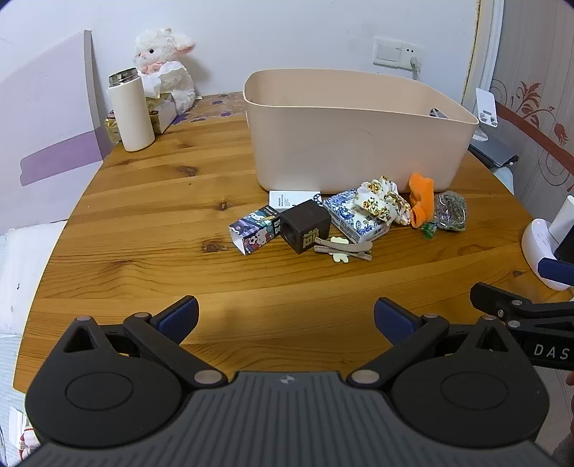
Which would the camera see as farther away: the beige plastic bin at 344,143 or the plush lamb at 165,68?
the plush lamb

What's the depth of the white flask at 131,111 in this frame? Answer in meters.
roughly 0.372 m

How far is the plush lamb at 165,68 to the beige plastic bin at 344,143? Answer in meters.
roughly 0.466 m

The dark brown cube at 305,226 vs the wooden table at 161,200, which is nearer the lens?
the dark brown cube

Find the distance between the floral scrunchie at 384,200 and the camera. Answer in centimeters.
roughly 26.2 cm

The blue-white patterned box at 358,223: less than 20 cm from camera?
no

